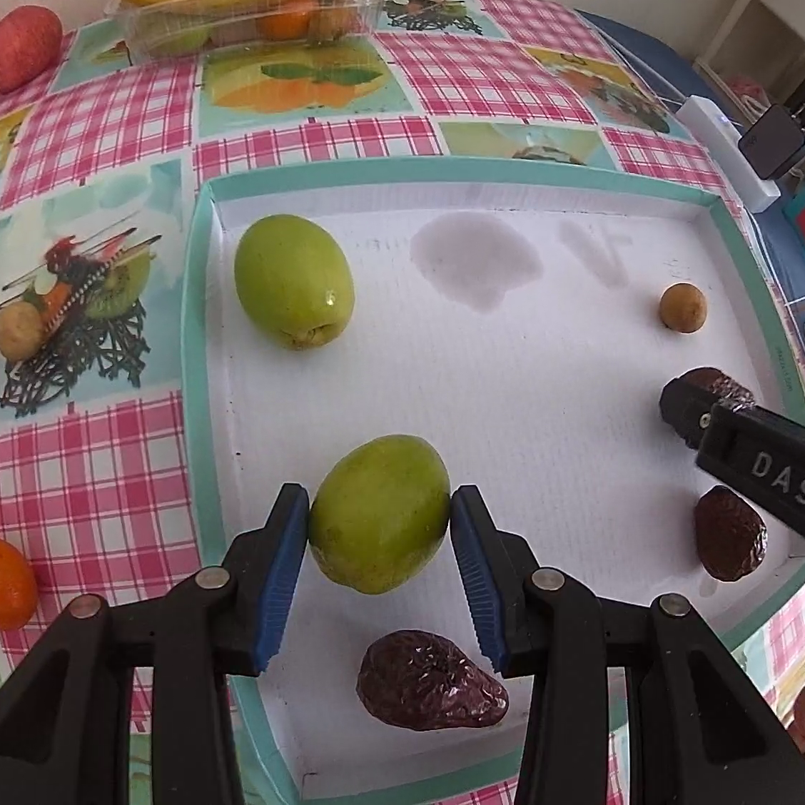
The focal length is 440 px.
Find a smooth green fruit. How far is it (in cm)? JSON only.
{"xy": [293, 275], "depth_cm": 13.0}
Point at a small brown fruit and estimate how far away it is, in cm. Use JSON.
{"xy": [681, 304], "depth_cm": 16.8}
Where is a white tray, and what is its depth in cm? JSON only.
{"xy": [535, 397], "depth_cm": 16.3}
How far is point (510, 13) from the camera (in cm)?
28.0
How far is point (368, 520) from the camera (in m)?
0.103
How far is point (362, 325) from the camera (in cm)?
16.4
